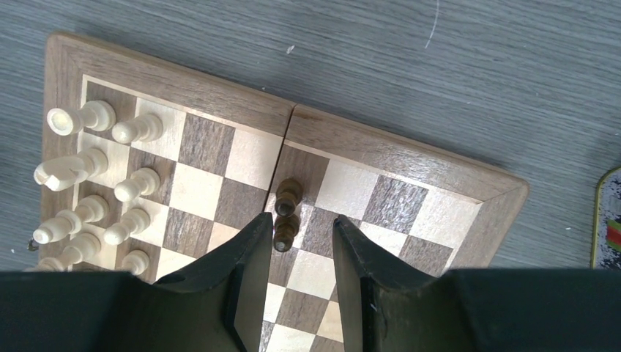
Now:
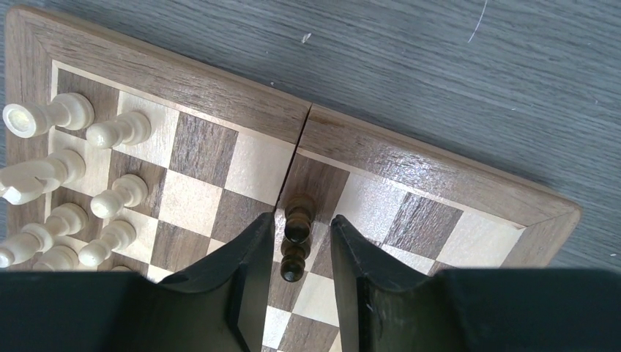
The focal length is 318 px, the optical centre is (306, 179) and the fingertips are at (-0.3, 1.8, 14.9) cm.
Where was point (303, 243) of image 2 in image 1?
[291, 218]
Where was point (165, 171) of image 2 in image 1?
[175, 164]
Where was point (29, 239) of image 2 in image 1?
[63, 222]
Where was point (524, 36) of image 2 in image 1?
[471, 41]
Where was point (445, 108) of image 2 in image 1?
[410, 103]
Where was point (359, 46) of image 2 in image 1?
[334, 55]
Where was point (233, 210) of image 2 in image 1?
[233, 196]
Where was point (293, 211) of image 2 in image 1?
[282, 192]
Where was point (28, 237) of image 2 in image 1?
[63, 220]
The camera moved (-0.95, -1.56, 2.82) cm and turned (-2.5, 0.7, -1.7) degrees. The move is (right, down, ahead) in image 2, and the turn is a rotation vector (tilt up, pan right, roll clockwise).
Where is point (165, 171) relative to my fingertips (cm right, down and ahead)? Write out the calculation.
Match in image 1: (175, 164)
Lens distortion: small
With the camera's turn undone = (175, 164) rotated by (2.5, -0.7, 1.7) degrees = (171, 146)
Disparity in y = 146 - 171 = -25 px
Pixels from centre = 146 - 179 = -33 px
Depth = (focal length * move down - pixels from centre * move ahead) / disparity = (318 * (-1.56) - (-33) * 2.82) / (-25) = (-496.08 - (-93.06)) / (-25) = -403.02 / (-25) = 16.1 cm
Right of the camera = (x - centre x) * depth / focal length = (165 - 306) * 16.1 / 318 = -7.1 cm
Down from the camera = (y - centre y) * depth / focal length = (171 - 179) * 16.1 / 318 = -0.4 cm
Offset = (right, down, depth) - fingertips = (-7.1, -0.4, 16.1) - (-0.3, 1.8, 14.9) = (-6.8, -2.2, 1.2) cm
Would the fingertips close on that exact spot? no
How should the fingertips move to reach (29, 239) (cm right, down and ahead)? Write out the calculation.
Match in image 1: (63, 222)
Lens distortion: small
With the camera's turn undone = (63, 222) rotated by (2.5, -0.7, 1.7) degrees = (57, 201)
Disparity in y = 201 - 239 = -38 px
Pixels from centre = 201 - 179 = 22 px
Depth = (focal length * move down - pixels from centre * move ahead) / disparity = (318 * (-1.56) - 22 * 2.82) / (-38) = (-496.08 - 62.04) / (-38) = -558.12 / (-38) = 14.7 cm
Right of the camera: about -13.0 cm
Down from the camera: about 2.8 cm
Offset = (right, down, depth) - fingertips = (-13.0, 2.8, 14.7) - (-0.3, 1.8, 14.9) = (-12.7, 1.0, -0.2) cm
Would the fingertips close on that exact spot? no
